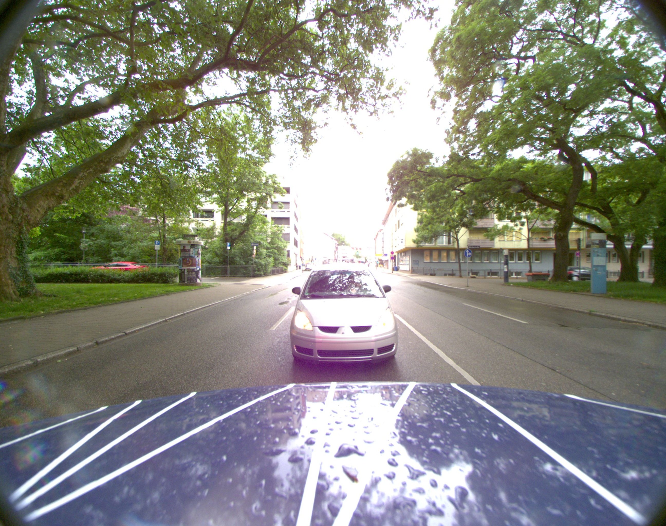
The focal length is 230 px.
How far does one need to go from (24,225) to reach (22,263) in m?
1.20

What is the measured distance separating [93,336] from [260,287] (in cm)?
1093

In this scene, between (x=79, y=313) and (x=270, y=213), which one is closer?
(x=79, y=313)

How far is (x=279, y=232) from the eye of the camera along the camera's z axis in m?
33.5

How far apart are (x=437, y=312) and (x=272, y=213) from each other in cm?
4270

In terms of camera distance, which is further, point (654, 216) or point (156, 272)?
point (156, 272)

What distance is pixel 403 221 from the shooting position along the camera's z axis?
120 ft

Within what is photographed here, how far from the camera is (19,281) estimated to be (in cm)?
718

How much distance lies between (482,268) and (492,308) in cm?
3053

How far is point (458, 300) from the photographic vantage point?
1074 centimetres

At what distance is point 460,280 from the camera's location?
73.9ft

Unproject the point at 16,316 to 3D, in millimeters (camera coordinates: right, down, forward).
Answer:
(-8350, 1336, 6140)

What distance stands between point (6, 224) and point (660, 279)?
86.1 ft

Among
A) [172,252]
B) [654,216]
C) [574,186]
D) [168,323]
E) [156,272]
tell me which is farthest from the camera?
[172,252]

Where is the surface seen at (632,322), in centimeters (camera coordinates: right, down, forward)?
(849, 160, 665)

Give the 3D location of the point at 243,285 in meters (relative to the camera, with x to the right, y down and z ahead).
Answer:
(-6.84, 1.48, 17.56)

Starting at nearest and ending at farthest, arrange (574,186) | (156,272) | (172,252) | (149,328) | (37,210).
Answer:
(149,328), (37,210), (574,186), (156,272), (172,252)

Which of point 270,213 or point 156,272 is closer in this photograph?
point 156,272

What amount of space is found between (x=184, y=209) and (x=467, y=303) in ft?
64.4

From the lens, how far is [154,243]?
26226 millimetres

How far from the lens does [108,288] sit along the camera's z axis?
42.7ft

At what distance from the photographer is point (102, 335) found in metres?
5.53

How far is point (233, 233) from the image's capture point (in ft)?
83.1
